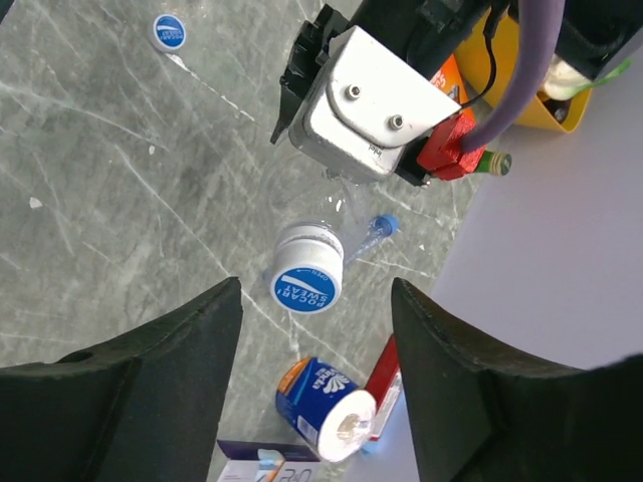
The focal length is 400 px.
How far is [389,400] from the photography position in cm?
69.5

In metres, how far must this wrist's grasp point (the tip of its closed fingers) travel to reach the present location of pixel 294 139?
0.059

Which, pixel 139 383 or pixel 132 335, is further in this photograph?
pixel 132 335

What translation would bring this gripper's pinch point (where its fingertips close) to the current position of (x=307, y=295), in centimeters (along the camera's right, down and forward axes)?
(-0.3, 0.5, 1.4)

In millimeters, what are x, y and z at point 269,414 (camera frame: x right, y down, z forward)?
(-86, 256, 574)

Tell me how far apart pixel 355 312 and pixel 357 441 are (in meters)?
0.187

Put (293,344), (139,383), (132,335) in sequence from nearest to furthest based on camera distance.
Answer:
1. (139,383)
2. (132,335)
3. (293,344)

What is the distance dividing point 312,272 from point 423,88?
3.27 inches

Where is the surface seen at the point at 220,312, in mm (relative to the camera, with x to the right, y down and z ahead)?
(-33, 22, 118)

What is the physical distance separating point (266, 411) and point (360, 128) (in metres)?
0.522

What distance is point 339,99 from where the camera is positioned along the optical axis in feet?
0.465

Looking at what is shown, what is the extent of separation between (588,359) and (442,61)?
567 millimetres

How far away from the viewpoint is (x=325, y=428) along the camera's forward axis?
19.74 inches

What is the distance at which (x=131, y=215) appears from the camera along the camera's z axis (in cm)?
38.2

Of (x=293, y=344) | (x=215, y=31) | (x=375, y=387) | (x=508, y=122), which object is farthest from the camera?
(x=375, y=387)

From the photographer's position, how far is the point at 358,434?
536mm

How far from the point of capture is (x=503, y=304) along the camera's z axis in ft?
2.277

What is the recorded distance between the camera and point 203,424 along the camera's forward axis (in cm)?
10.4

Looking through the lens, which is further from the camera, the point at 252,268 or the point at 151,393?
the point at 252,268

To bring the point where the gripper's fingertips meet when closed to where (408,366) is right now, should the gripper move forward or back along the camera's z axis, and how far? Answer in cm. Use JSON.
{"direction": "back", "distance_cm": 3.8}

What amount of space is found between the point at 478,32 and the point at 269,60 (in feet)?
1.108

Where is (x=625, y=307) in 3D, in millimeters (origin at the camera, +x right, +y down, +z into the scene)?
(439, 102, 579)

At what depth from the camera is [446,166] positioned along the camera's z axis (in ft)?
0.476

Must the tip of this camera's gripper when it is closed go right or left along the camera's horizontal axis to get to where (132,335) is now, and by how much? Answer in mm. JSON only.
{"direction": "left", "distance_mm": 40}

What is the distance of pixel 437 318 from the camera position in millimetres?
100

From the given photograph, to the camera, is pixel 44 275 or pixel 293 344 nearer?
pixel 44 275

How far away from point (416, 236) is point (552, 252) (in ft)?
0.763
